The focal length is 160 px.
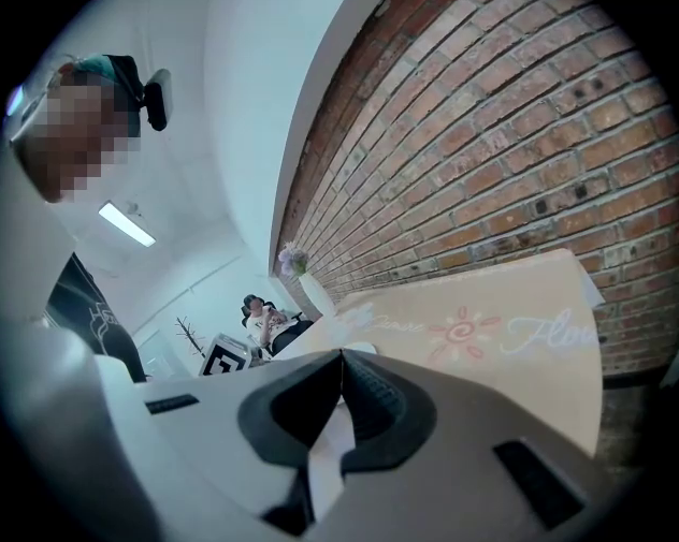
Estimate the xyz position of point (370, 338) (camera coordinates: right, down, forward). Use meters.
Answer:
(0.071, 0.157, 0.355)

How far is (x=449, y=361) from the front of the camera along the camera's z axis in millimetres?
177

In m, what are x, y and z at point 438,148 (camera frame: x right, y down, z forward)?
(0.257, -0.318, 0.322)

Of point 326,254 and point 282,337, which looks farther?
point 282,337

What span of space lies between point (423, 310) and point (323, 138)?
0.72m

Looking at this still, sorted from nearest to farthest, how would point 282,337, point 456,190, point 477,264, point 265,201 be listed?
point 456,190 → point 477,264 → point 265,201 → point 282,337

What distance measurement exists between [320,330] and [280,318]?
1.53 m

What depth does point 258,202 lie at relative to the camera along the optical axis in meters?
1.15

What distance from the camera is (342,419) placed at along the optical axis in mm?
190

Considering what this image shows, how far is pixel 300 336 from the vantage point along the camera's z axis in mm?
678

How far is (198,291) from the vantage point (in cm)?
262.6

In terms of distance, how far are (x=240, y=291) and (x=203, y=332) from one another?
1.10 metres

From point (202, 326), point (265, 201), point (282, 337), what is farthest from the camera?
point (202, 326)

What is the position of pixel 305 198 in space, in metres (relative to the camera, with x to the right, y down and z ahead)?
(-0.201, -0.433, 0.903)

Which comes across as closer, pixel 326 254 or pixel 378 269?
pixel 378 269

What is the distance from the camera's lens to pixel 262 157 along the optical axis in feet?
2.35

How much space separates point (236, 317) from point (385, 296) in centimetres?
329.0

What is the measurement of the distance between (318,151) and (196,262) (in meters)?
3.56

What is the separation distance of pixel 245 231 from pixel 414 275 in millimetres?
2587

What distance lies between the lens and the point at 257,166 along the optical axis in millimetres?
831

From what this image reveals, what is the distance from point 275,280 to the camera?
3.29 metres

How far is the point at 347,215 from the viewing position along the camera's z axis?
73.1 centimetres

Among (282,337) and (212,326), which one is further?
(212,326)
